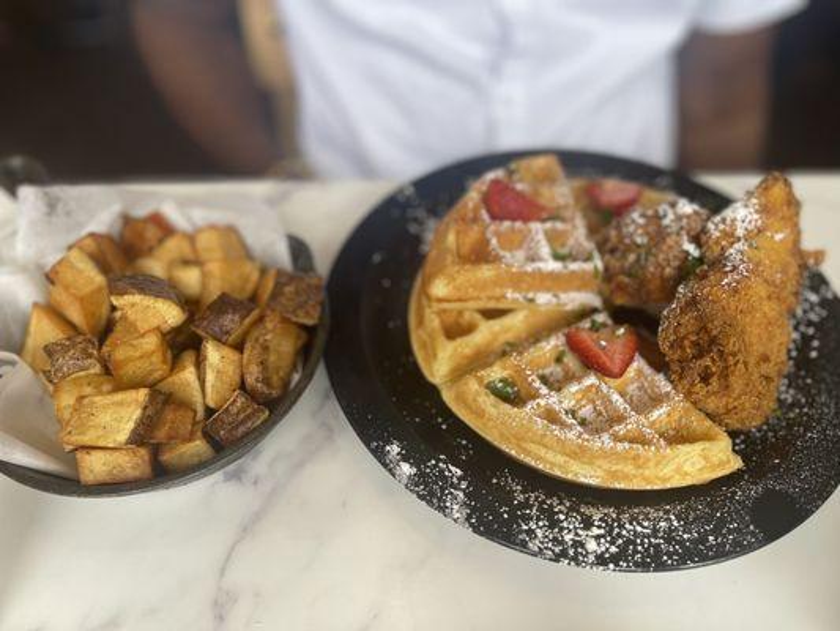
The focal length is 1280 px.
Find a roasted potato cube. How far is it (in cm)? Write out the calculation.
Location: (114, 418)
Opposite edges: (62, 433), (166, 401)
Size in the image = sqrt((166 - 62)**2 + (433 - 401)**2) = 109 px
Physical size ~ 4.2 cm
Depth = focal length * physical size / size in the image = 1280 * 4.2 / 109 = 49.3 cm
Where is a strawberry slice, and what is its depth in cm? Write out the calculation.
Location: (604, 349)
Opposite edges: (566, 339), (634, 355)
Size in the image = sqrt((634 - 566)**2 + (355 - 339)**2) = 70 px
Physical size ~ 2.9 cm
Depth = focal length * physical size / size in the image = 1280 * 2.9 / 70 = 53.0 cm
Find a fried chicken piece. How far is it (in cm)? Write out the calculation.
Location: (738, 309)
Opposite edges: (713, 417), (773, 174)
Size in the image = sqrt((773 - 713)**2 + (417 - 174)**2) = 250 px
Physical size ~ 10.2 cm
Depth = focal length * physical size / size in the image = 1280 * 10.2 / 250 = 52.2 cm
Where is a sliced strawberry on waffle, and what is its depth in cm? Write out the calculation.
Location: (511, 204)
Opposite edges: (484, 193), (546, 216)
Size in the image = sqrt((546 - 484)**2 + (216 - 193)**2) = 66 px
Physical size ~ 3.1 cm
Depth = focal length * physical size / size in the image = 1280 * 3.1 / 66 = 60.1 cm
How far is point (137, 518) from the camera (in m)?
0.529
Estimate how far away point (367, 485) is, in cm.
54.4
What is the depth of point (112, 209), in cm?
58.6
